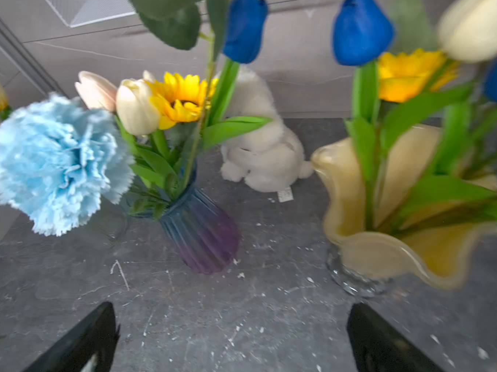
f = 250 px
Suppose the image is mirrored top-to-bottom; is the white plush rabbit @ (x=259, y=150) then positioned higher in it than the cream wavy vase @ (x=392, y=254)?
no
Would a gripper entering from the left border of the photo reach the cream wavy vase @ (x=392, y=254) sooner than one entering from the right border?
no
Using a depth slice that isolates whichever of the cream wavy vase @ (x=392, y=254) and the pale-blue carnation @ (x=59, y=163) is nearer, would the slice contain the pale-blue carnation @ (x=59, y=163)?
yes
Sweeping your eyes across the image from left to right, which do you reach first, the pale-blue carnation @ (x=59, y=163) or the cream wavy vase @ (x=392, y=254)?
the pale-blue carnation
If this scene were split into depth-ordered layers for compositing, would the layer for the cream wavy vase @ (x=392, y=254) sit below the layer for the pale-blue carnation @ (x=59, y=163)?
yes
Suppose something hits the white plush rabbit @ (x=259, y=150) on the side opposite the pale-blue carnation @ (x=59, y=163). Does the white plush rabbit @ (x=259, y=150) move left or right in the image?
left
